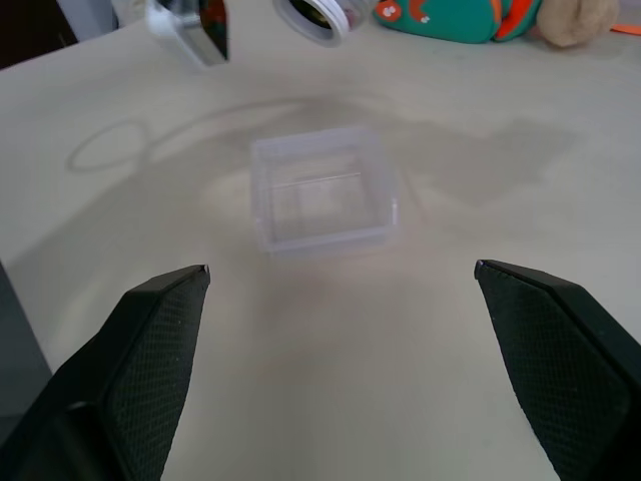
Prompt: please estimate depth for the point at (539, 282)
Response: Seen from the camera, the point at (539, 282) lies at a depth of 8 cm.

Prompt: How much further from the lens than the point at (541, 321) is the point at (187, 45)?
Response: The point at (187, 45) sits deeper in the scene than the point at (541, 321), by 14 cm.

Prompt: Length of the straight line joining the point at (604, 346) and the point at (186, 15)?
Response: The distance separating the point at (604, 346) and the point at (186, 15) is roughly 23 cm.

Prompt: For this photo, is the point at (553, 347) or the point at (332, 162) closer to the camera?
Response: Between the point at (553, 347) and the point at (332, 162), the one that comes first in depth is the point at (553, 347).

Prompt: What's the distance to the point at (186, 15) from the camera position?
Response: The image puts the point at (186, 15) at a depth of 21 cm.

